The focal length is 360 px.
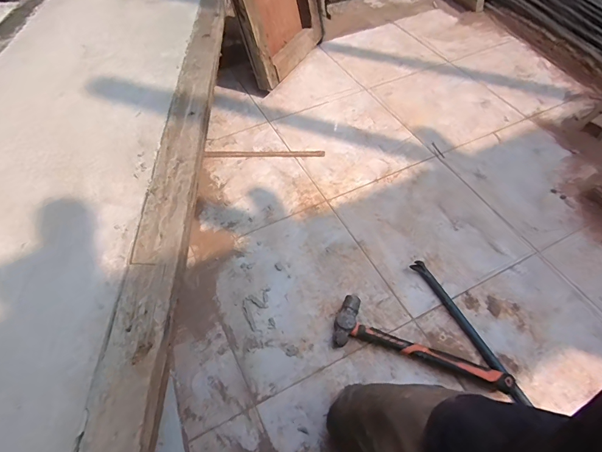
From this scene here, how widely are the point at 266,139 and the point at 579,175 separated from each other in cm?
95.7

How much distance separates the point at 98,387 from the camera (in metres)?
0.393

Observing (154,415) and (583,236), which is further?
(583,236)

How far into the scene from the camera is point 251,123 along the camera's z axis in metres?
1.221

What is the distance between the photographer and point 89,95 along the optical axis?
0.712m

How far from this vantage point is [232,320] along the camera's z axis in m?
0.834

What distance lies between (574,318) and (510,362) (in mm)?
214

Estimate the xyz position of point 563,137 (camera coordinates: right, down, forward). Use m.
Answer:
(0.866, -0.293, 1.220)

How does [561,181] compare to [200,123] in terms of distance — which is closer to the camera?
[200,123]

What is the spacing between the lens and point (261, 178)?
3.565 feet

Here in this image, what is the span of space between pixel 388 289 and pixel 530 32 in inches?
52.19

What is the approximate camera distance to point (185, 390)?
2.435 feet

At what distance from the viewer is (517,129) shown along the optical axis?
1.245 metres

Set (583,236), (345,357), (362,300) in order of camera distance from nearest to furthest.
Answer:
1. (345,357)
2. (362,300)
3. (583,236)

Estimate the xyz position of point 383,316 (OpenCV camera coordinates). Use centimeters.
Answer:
(19.3, 21.2, 85.2)

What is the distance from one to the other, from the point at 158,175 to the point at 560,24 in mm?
1665

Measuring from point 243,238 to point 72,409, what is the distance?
0.616 m

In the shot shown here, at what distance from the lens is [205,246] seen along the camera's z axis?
3.106 ft

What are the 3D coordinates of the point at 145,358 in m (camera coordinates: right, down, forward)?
(-0.180, 0.153, 0.409)

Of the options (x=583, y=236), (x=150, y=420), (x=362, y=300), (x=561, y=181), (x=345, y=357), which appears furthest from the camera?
(x=561, y=181)

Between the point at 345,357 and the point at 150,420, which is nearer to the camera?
the point at 150,420

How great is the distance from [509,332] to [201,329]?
2.311 ft

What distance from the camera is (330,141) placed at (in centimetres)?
117.0
